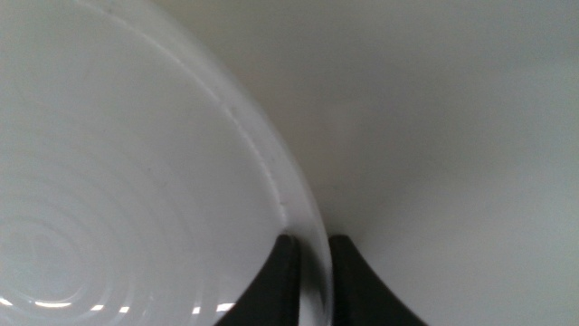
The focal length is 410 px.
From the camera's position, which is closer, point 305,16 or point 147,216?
point 305,16

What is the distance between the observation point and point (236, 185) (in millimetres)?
116

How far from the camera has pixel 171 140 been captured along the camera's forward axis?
0.113 m

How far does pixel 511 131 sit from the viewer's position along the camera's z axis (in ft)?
0.329

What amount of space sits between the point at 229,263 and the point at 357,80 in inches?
2.62

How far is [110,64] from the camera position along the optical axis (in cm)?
10.8

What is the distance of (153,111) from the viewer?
0.111 meters

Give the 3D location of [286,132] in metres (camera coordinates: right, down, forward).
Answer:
(0.001, -0.008, 0.106)

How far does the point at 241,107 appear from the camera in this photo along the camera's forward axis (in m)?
0.108

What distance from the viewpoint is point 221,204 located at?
11.9cm

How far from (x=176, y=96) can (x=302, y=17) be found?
3.9cm

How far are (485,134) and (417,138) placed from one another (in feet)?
0.053

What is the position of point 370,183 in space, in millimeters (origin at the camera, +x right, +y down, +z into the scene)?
(23, 5, 108)

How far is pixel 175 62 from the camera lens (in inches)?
4.18

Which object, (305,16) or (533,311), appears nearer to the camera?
(305,16)

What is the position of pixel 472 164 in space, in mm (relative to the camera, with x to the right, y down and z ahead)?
(48, 0, 104)

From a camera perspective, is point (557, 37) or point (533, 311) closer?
point (557, 37)

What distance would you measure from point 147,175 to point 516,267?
10.5 centimetres

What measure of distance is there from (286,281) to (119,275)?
6.6cm

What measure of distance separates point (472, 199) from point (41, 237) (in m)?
0.127

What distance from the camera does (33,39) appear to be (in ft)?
0.349
